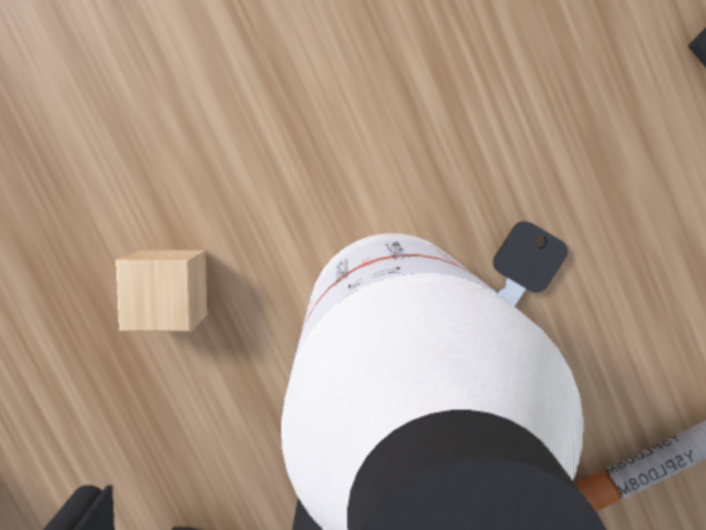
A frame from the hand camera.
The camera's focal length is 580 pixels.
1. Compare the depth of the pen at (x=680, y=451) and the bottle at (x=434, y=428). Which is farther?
The pen
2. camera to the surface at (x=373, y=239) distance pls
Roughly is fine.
17cm
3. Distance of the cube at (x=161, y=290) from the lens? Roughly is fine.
16cm
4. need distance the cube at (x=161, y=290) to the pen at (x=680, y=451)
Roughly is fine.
17cm
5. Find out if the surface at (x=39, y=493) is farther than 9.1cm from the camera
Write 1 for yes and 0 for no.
1
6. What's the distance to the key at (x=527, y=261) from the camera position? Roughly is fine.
18cm
